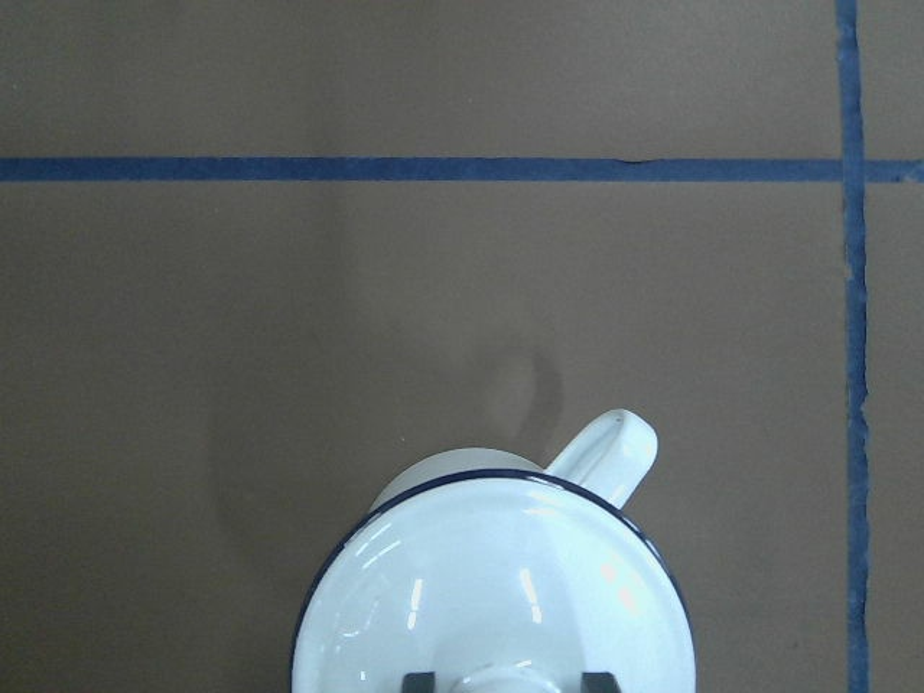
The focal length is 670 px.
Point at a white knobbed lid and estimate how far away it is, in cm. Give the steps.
Pixel: (482, 573)
Endpoints: (315, 581), (672, 581)
Apparent size = 672 - 315 = 357 px
Physical size ≈ 9.5 cm
Distance from the camera = focal length × physical size / apparent size = 670 × 9.5 / 357 = 17.8 cm
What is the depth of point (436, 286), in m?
0.28
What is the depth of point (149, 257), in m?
0.28
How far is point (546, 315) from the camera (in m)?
0.28
